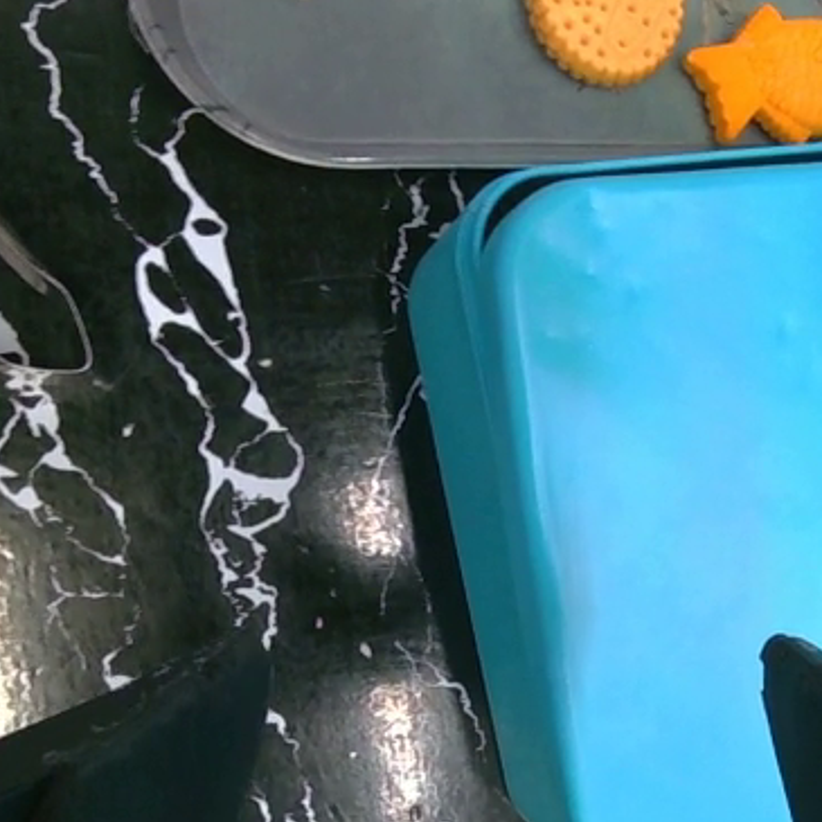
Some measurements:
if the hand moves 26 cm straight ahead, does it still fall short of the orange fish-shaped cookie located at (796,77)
No
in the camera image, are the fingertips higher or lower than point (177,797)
Higher
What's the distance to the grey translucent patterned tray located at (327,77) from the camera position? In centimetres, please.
23.4 cm
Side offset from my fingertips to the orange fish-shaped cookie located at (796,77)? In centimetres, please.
Right: 8.1 cm
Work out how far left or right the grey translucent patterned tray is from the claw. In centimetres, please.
Left: 5.4 cm
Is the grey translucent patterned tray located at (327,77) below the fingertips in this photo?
No
